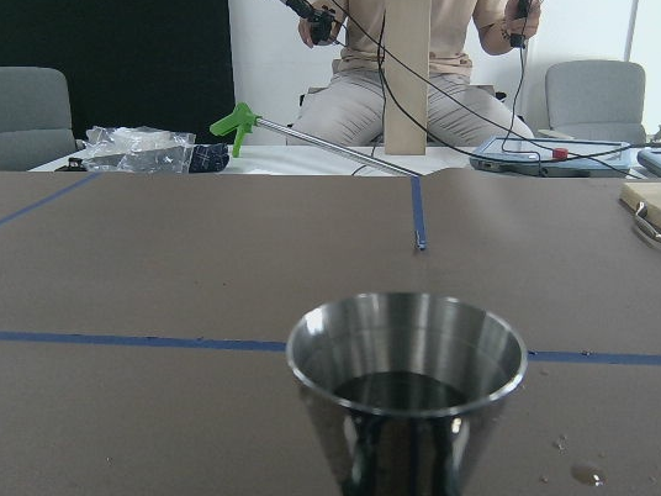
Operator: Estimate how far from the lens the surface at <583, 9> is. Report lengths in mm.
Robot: About 2345 millimetres.
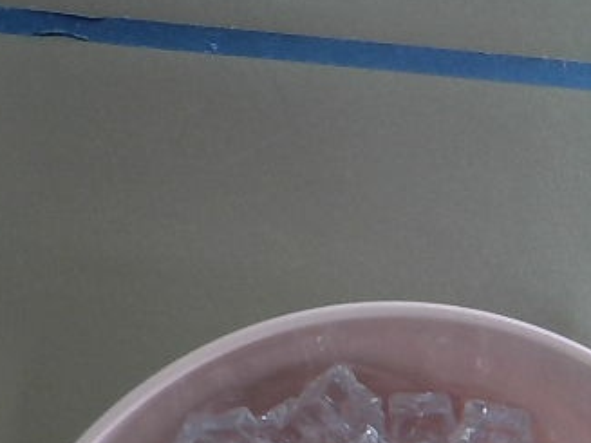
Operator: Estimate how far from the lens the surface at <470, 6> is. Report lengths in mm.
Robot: About 320 millimetres.
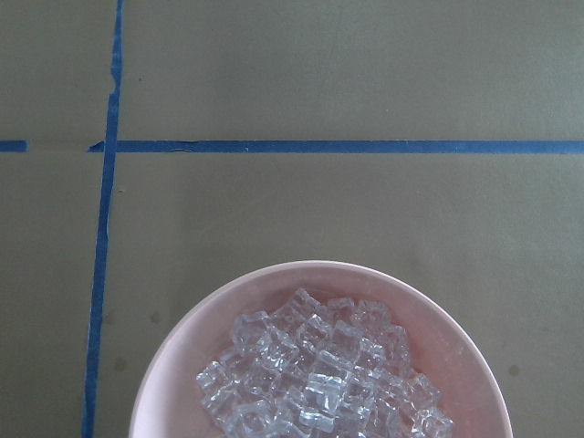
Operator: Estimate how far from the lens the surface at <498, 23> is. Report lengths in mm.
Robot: About 347 millimetres.
